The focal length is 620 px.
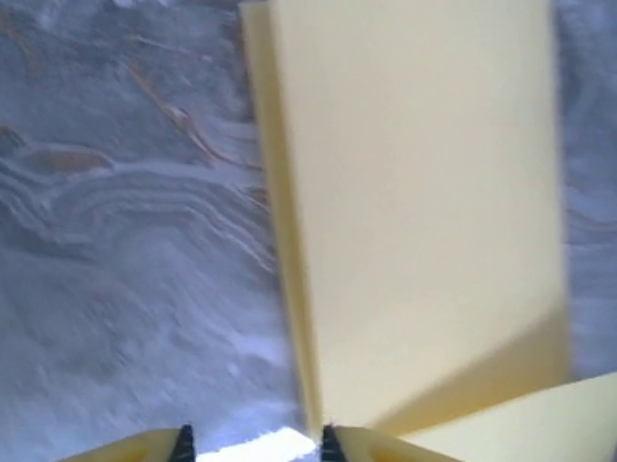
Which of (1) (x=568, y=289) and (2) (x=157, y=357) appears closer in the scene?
(2) (x=157, y=357)

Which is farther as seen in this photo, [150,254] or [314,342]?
[314,342]

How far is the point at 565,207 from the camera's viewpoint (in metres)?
0.192

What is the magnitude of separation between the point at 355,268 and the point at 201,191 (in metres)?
0.044

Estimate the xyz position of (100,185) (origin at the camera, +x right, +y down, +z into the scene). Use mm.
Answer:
(-40, -9, 117)

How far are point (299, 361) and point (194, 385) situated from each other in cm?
2.6

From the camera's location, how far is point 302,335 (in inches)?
5.71

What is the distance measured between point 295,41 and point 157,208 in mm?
49

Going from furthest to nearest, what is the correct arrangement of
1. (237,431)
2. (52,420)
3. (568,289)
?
1. (568,289)
2. (237,431)
3. (52,420)

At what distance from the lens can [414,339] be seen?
6.43 inches

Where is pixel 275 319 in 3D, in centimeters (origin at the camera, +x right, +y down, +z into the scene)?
(-0.8, 2.0, 14.1)

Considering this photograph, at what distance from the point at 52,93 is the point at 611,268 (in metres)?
0.178

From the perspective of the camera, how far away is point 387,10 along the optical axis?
0.494 ft

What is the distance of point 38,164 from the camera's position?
110mm

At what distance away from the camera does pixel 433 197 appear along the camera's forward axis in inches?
6.43

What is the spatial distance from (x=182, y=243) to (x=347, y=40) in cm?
6.1

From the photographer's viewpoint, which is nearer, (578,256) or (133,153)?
(133,153)

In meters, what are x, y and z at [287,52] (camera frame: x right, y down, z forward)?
(-0.005, -0.039, 0.137)

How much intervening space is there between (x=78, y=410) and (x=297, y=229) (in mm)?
60

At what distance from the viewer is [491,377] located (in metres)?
0.180

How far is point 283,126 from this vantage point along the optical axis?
138mm

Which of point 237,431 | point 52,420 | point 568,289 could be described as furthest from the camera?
point 568,289

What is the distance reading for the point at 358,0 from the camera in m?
0.146
